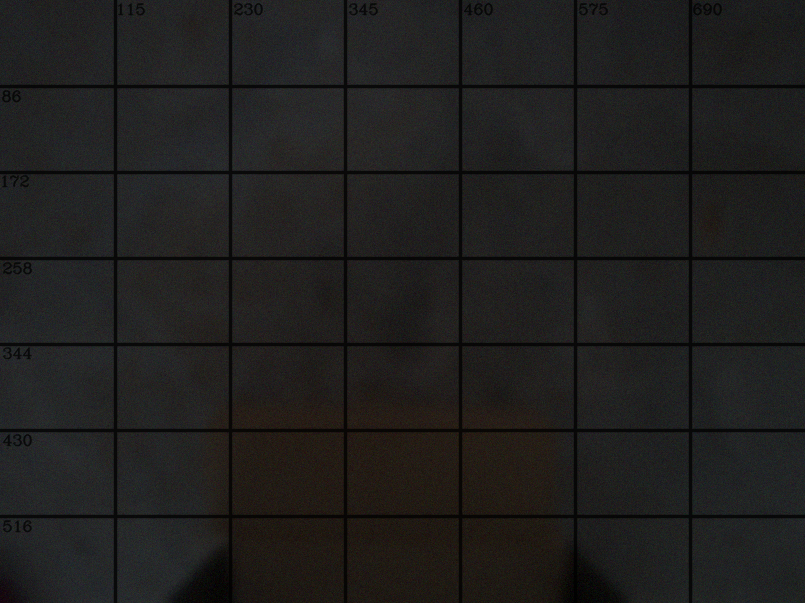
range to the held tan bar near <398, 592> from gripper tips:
1.3 centimetres.
